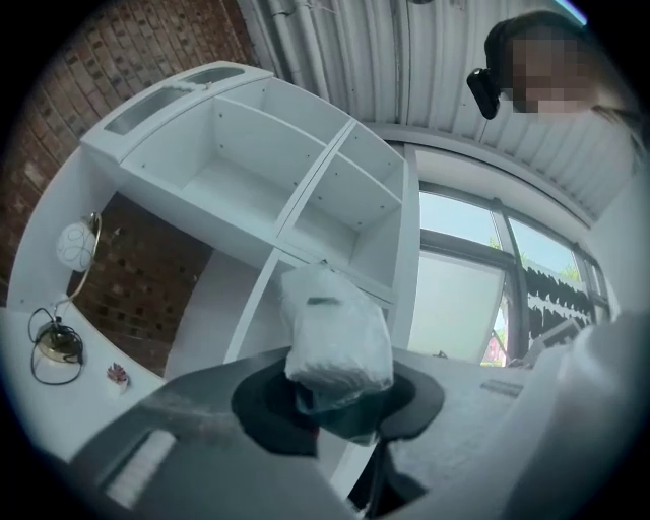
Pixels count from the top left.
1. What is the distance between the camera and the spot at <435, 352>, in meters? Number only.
0.835
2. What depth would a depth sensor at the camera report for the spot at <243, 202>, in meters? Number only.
0.456
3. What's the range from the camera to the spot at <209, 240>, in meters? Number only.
0.346
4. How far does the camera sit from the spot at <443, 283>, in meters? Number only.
0.933
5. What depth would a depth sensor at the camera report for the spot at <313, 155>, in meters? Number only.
0.382
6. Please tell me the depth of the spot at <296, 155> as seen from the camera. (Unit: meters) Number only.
0.395
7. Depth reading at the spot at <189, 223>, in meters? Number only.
0.287
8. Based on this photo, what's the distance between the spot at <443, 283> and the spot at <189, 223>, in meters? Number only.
1.335
